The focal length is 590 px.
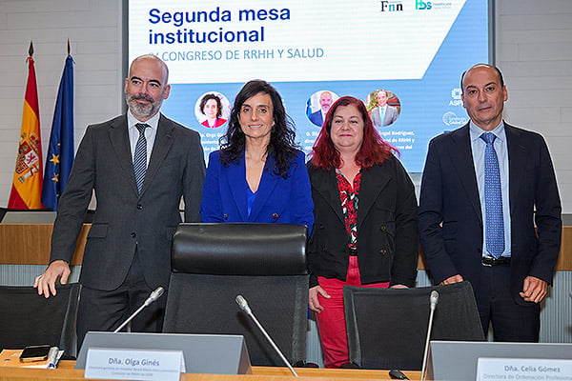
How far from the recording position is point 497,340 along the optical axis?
242 centimetres

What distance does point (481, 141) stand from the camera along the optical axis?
2.59 meters

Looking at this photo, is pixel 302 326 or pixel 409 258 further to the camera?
pixel 409 258

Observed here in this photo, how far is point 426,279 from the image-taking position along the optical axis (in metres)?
3.62

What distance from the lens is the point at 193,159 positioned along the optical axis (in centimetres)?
261

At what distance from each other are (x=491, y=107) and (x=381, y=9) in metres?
1.85

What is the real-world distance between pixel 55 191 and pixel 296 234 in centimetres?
296

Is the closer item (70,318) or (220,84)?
(70,318)

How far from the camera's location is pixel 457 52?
13.3 ft

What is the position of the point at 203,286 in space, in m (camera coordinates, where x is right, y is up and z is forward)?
(-0.28, -0.32, 1.99)

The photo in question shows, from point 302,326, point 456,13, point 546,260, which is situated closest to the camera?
point 302,326

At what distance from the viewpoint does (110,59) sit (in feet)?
14.8

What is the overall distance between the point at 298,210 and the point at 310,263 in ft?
1.00

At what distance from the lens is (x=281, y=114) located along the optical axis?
99.2 inches

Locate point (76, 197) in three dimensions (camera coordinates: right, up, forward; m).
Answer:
(-0.87, -0.03, 2.47)

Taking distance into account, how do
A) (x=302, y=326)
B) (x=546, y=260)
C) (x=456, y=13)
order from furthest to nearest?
(x=456, y=13) → (x=546, y=260) → (x=302, y=326)

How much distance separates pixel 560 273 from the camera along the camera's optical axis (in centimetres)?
352

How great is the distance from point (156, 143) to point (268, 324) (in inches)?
40.0

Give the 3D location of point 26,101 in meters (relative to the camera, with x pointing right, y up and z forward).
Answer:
(-1.95, 0.67, 4.46)

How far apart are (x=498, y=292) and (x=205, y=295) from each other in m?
1.21

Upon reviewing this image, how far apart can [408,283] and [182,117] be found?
7.72ft

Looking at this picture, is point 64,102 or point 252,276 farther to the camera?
point 64,102

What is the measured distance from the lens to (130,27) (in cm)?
439
